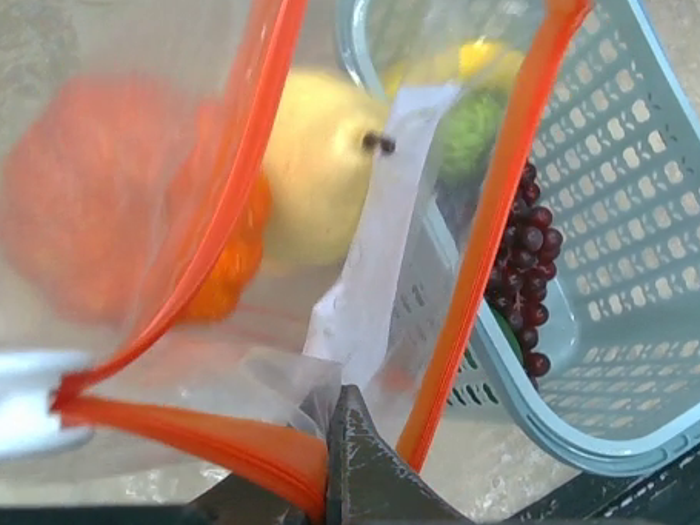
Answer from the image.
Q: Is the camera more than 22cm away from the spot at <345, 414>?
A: no
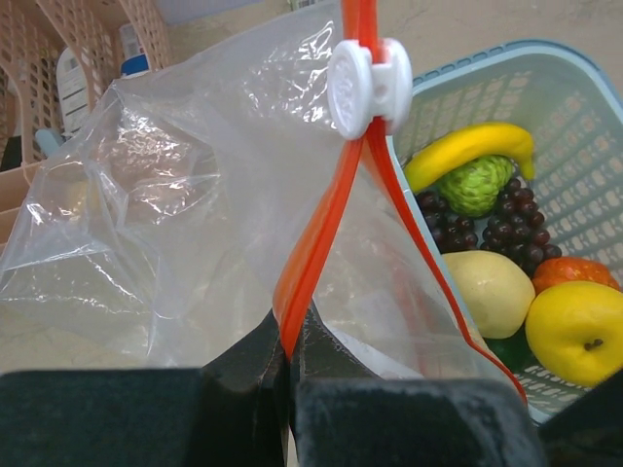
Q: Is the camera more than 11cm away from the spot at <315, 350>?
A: no
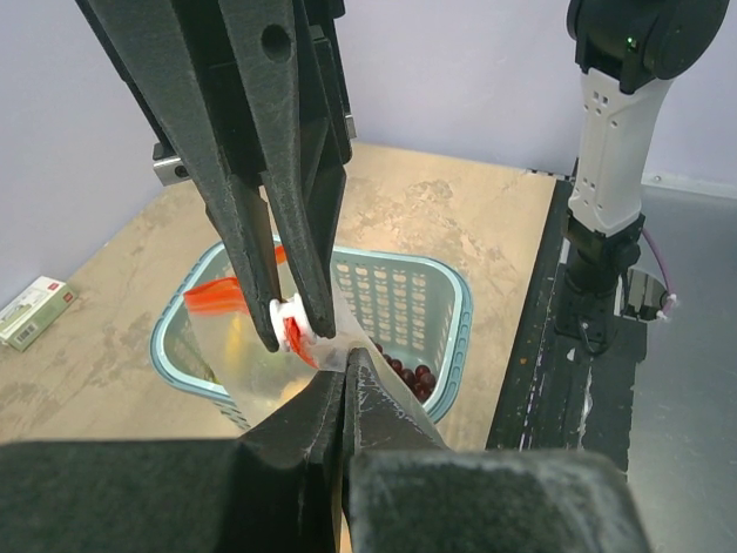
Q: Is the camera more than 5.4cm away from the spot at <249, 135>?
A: yes
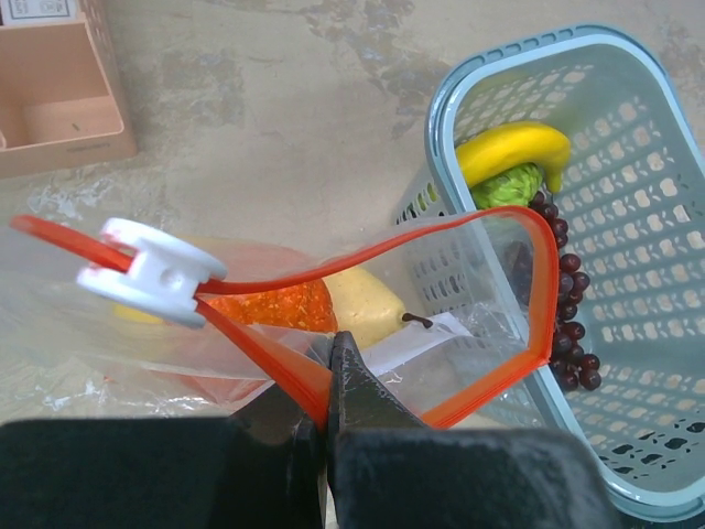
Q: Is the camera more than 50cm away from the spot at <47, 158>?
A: no
